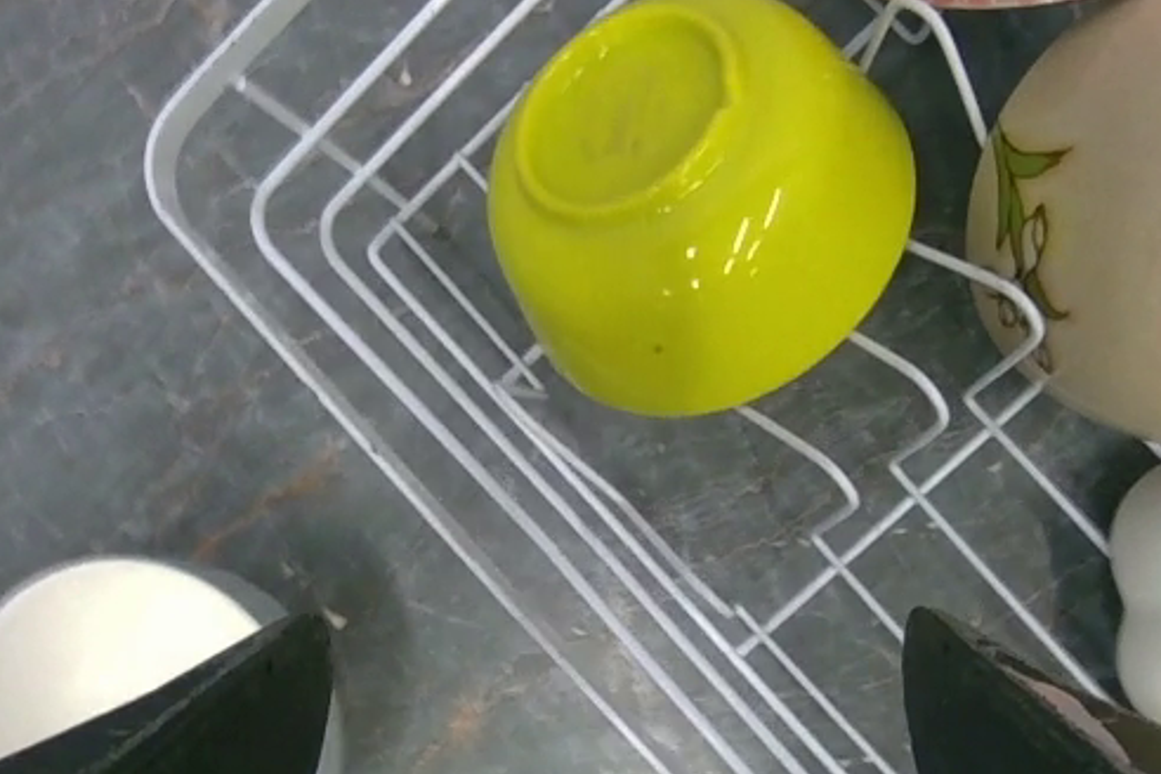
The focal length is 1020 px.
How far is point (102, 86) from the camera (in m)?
0.361
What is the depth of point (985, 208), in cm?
24.5
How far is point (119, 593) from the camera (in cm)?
30.0
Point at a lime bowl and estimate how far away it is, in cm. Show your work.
Location: (699, 194)
Edge pixels: (543, 346), (844, 59)
Size in the image = √((844 − 543)² + (346 − 59)²) = 416 px
Physical size ≈ 9.8 cm
Distance = focal length × physical size / size in the image = 1020 × 9.8 / 416 = 24.0 cm
